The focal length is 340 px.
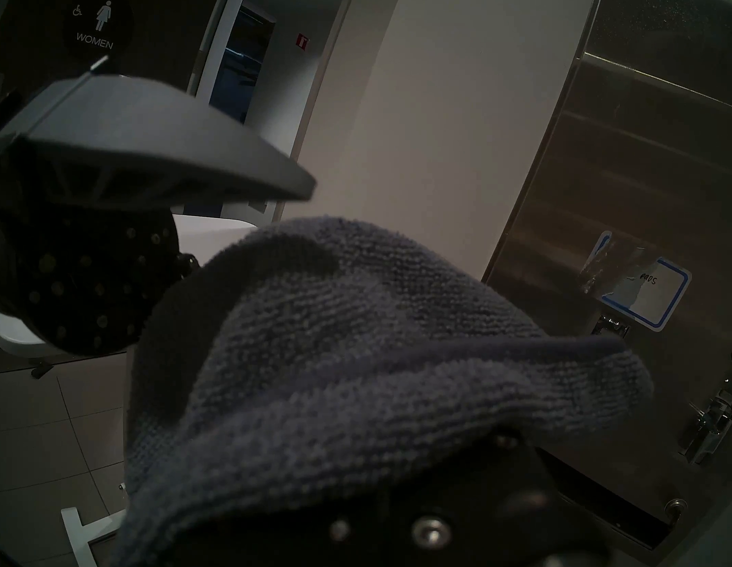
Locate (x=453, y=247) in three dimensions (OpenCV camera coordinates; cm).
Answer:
(11.0, -4.6, 41.1)

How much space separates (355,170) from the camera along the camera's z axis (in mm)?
504

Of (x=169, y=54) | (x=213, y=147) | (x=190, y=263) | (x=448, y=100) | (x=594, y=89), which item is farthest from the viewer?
(x=169, y=54)

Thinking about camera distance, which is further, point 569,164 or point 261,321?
point 569,164

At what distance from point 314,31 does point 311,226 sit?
149.20 inches

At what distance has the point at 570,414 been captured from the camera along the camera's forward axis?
0.224 ft

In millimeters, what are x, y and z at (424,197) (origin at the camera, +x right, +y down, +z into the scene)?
(76, -115, 434)

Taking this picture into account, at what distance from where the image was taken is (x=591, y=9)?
0.260 meters

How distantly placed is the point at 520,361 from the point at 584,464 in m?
0.319

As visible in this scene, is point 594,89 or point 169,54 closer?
point 594,89

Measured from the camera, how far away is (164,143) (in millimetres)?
62

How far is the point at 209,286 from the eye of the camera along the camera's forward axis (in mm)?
81

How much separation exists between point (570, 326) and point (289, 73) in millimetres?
3773

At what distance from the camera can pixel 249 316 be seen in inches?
2.63

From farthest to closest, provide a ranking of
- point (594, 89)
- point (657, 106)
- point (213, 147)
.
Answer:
point (594, 89) → point (657, 106) → point (213, 147)

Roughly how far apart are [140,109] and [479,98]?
418 millimetres

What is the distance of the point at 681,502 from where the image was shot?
22.3 cm

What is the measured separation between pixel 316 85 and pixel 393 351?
103.5 centimetres

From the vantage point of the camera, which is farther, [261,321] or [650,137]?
[650,137]

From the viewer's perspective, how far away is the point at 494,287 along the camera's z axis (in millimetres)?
332

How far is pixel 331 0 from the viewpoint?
2.723m

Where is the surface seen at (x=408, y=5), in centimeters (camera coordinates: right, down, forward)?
(5.9, -41.4, 43.8)

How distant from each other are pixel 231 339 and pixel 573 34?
46.3cm
